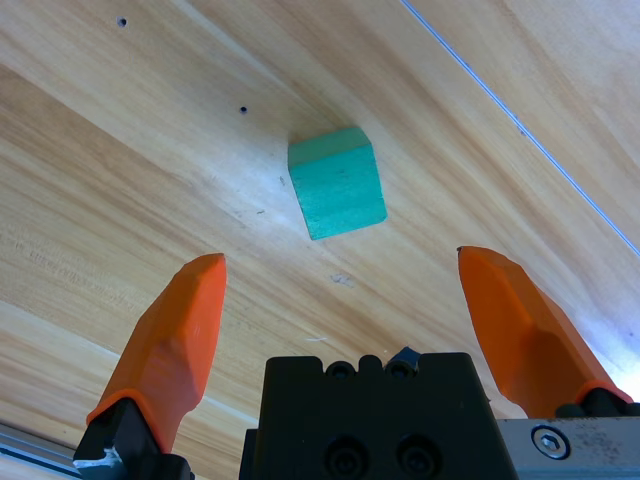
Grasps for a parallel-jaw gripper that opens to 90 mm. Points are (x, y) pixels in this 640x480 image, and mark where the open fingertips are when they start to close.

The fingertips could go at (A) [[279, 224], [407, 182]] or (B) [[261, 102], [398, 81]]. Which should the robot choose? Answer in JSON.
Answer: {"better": "A", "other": "misses"}

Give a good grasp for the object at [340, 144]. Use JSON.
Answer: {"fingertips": [[278, 190], [389, 159]]}

